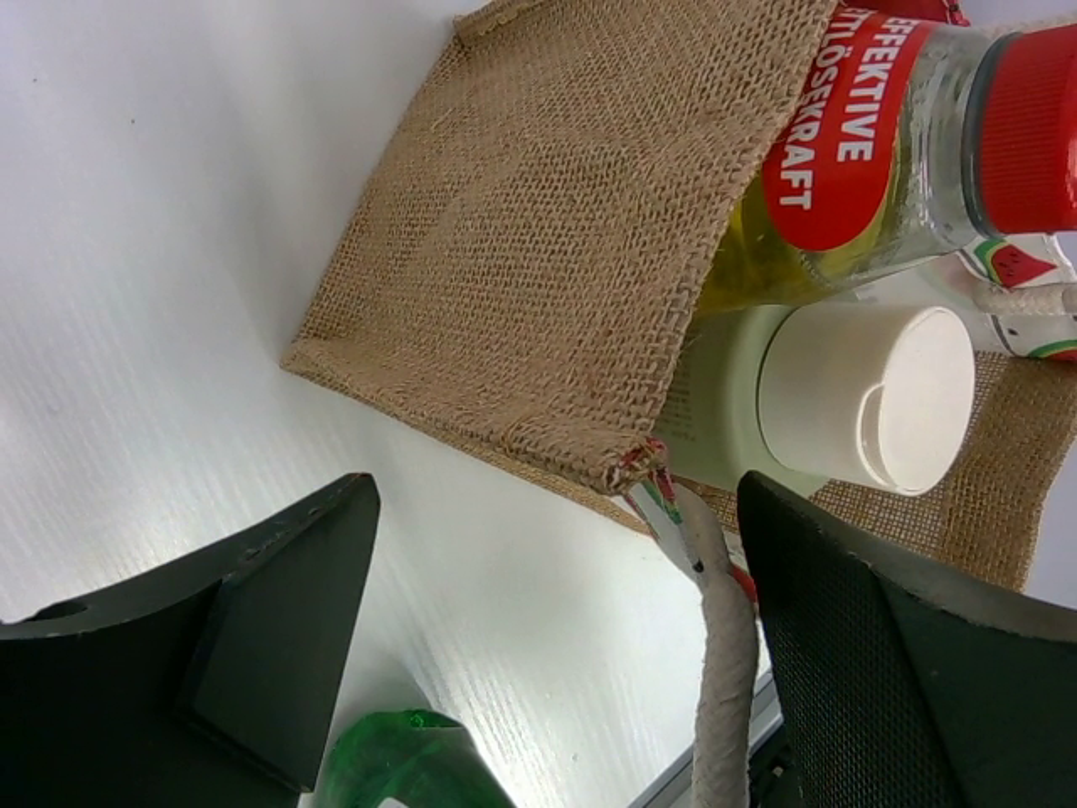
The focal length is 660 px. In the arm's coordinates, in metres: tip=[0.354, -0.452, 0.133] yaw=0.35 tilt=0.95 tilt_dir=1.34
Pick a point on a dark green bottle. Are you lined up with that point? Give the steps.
Dark green bottle: at (416, 758)
Spot straight below the gripper: (551, 489)
Gap right in the picture ≈ 0.000 m
Gap up in the picture ≈ -0.111 m
Picture right, in the arm's axes = (cos(yaw), sin(yaw)) = (cos(0.35), sin(0.35)) = (0.939, 0.343)
Picture up, in the arm's axes = (-sin(yaw), cos(yaw)) = (-0.343, 0.939)
Move = gap right × picture right + gap up × picture up = 0.000 × (0.939, 0.343) + (-0.111) × (-0.343, 0.939) = (0.038, -0.104) m
New position = tip + move = (0.354, -0.452) + (0.038, -0.104) = (0.392, -0.556) m
Distance to move = √(0.038² + (-0.104)²) = 0.111 m
Lined up (within 0.02 m)? 0.111 ≥ 0.02, so no
